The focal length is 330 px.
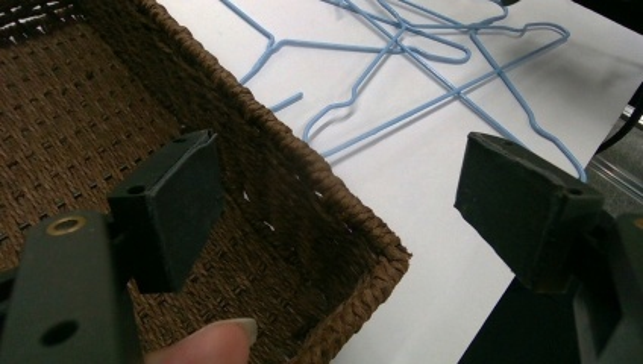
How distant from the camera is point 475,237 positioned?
25.8cm

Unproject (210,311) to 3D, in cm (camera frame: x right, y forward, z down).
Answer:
(-6.9, 20.2, 8.0)

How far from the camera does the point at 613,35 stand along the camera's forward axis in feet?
1.421

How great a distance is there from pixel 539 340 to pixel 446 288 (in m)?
0.095

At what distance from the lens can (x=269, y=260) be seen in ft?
0.731

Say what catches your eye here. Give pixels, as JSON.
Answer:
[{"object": "hangers", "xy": [455, 93]}]

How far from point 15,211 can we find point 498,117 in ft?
1.339

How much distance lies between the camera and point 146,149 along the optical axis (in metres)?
0.255

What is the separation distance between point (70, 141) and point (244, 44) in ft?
0.590

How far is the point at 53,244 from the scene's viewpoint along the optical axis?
0.209 feet

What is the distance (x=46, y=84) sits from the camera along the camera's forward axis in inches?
10.76

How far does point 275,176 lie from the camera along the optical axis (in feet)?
0.525

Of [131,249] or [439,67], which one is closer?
[131,249]

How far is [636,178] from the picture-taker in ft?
3.633

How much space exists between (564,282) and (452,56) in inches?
13.75

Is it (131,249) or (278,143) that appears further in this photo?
(278,143)

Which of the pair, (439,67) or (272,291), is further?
(439,67)

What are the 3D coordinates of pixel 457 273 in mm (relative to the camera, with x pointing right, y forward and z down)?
(100, 241, 67)
